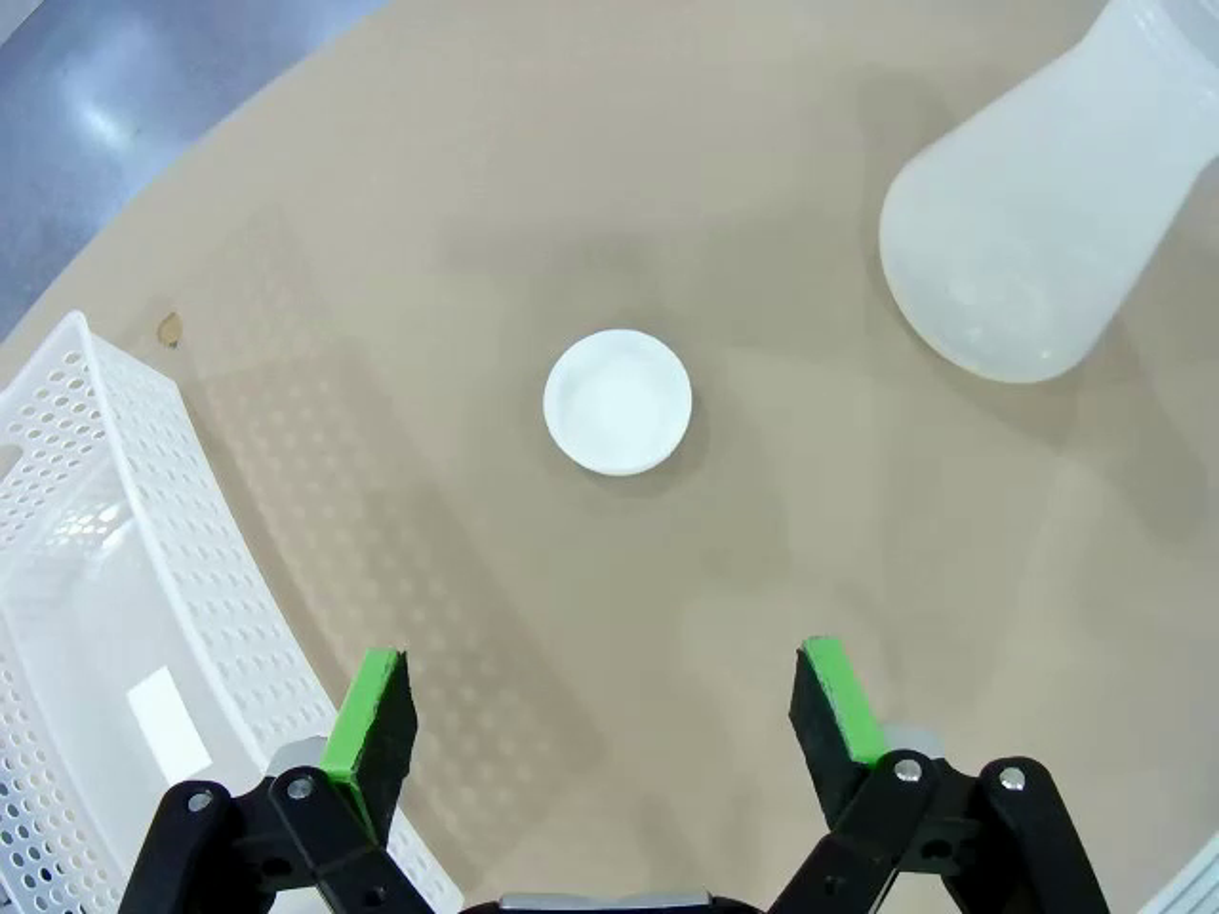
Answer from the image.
<question>What's the camera depth reading for the white perforated basket (cm)?</question>
<answer>27 cm from the camera.</answer>
<question>how wide would u say the small white round stopper is
Report lengths in cm.</question>
<answer>About 5 cm.</answer>
<question>Taking depth into account, what's the distance between the white perforated basket at (117, 572) and the frosted white conical flask at (1037, 231) (cm)?</question>
<answer>Somewhere around 40 cm.</answer>
<question>Could you check which is nearer to the camera, the small white round stopper or the frosted white conical flask?</question>
<answer>Should be the frosted white conical flask.</answer>
